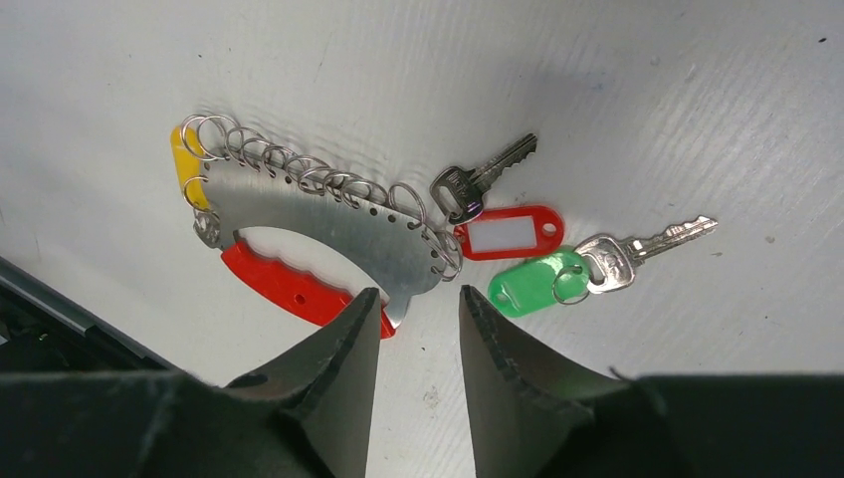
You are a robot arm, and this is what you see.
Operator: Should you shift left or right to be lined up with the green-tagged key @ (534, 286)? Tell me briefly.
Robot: To bring the tool in line with the green-tagged key @ (534, 286), nudge it right.
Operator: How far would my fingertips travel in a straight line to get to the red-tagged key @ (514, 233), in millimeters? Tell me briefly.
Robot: The straight-line distance between the gripper tips and the red-tagged key @ (514, 233) is 63 mm.
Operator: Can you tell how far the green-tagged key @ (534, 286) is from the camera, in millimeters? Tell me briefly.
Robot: The range from the camera to the green-tagged key @ (534, 286) is 195 mm.
